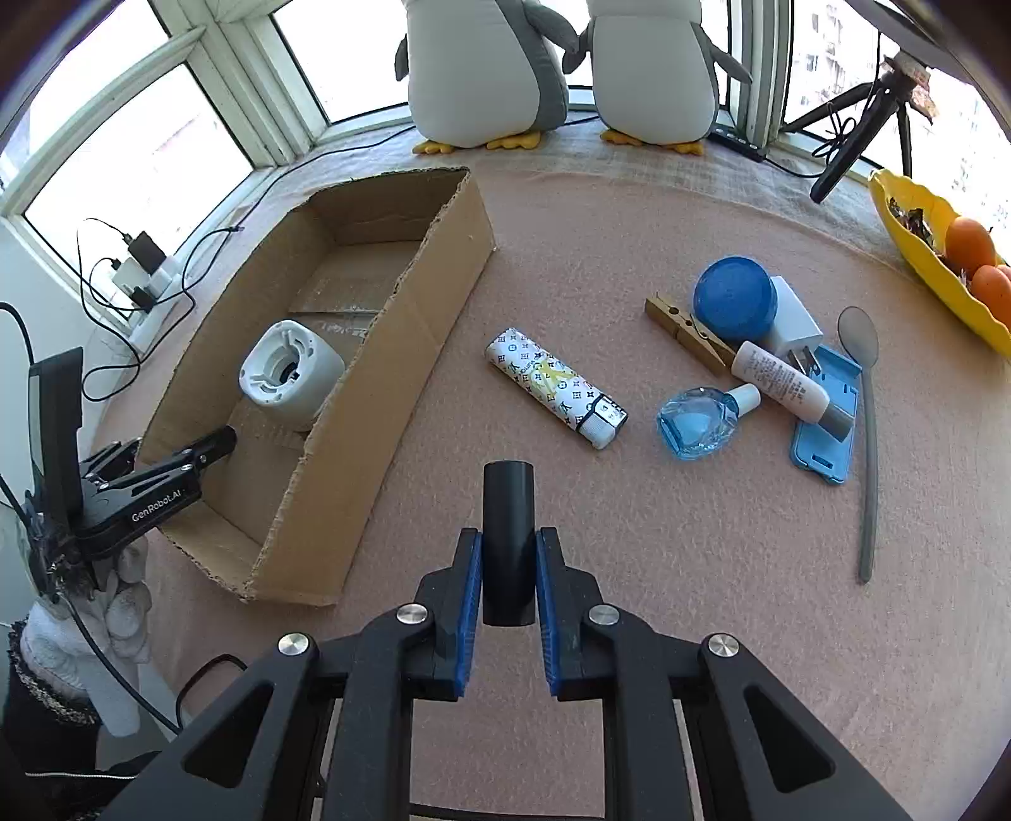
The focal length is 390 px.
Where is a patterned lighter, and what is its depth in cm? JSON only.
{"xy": [542, 374], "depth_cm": 19.0}
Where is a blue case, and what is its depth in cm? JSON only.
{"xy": [816, 451], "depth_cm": 15.0}
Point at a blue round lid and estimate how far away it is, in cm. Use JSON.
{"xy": [735, 300], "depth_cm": 16.9}
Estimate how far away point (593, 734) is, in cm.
12.9
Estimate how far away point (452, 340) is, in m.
0.223
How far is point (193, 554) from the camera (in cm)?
13.1
